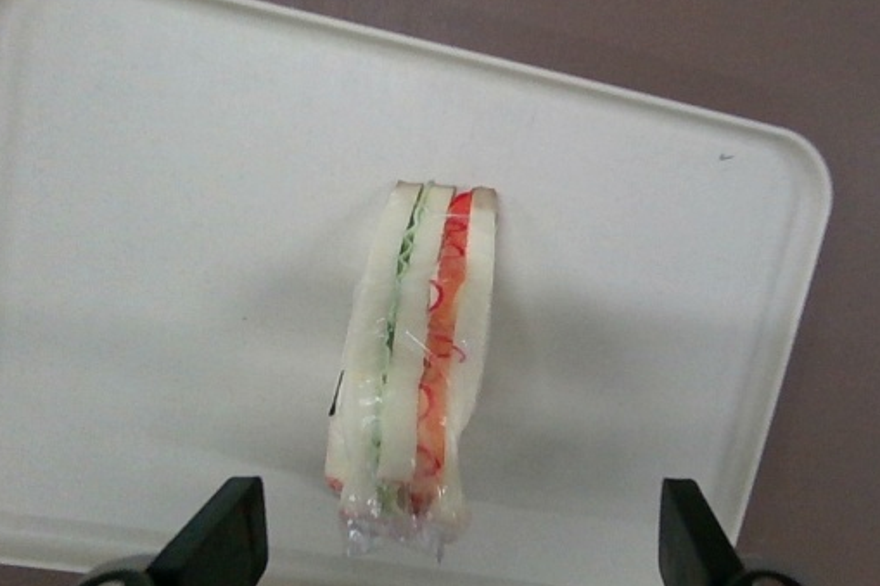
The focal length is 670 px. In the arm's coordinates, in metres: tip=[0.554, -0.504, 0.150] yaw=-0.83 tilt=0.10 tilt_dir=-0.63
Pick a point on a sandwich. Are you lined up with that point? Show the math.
Sandwich: at (414, 370)
Where the gripper would land: (461, 391)
Error right in the image ≈ -0.016 m
Error up in the image ≈ 0.009 m
Image right, in the arm's axes = (cos(yaw), sin(yaw)) = (cos(-0.83), sin(-0.83)) = (0.675, -0.738)
Image up, in the arm's axes = (-sin(yaw), cos(yaw)) = (0.738, 0.675)
Move = error right * image right + error up * image up = -0.016 * (0.675, -0.738) + 0.009 * (0.738, 0.675) = (-0.004, 0.018) m
New position = tip + move = (0.554, -0.504) + (-0.004, 0.018) = (0.550, -0.486) m
Length of the move = sqrt((-0.004)^2 + 0.018^2) = 0.018 m
Lined up (within 0.02 m)? 0.018 < 0.02, so yes
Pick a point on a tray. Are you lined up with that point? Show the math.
Tray: at (133, 194)
Where the gripper would land: (461, 391)
Error right in the image ≈ -0.135 m
Error up in the image ≈ 0.070 m
Image right, in the arm's axes = (cos(yaw), sin(yaw)) = (cos(-0.83), sin(-0.83)) = (0.675, -0.738)
Image up, in the arm's axes = (-sin(yaw), cos(yaw)) = (0.738, 0.675)
Move = error right * image right + error up * image up = -0.135 * (0.675, -0.738) + 0.070 * (0.738, 0.675) = (-0.039, 0.147) m
New position = tip + move = (0.554, -0.504) + (-0.039, 0.147) = (0.515, -0.357) m
Length of the move = sqrt((-0.039)^2 + 0.147^2) = 0.152 m
Lined up (within 0.02 m)? 0.152 >= 0.02, so no
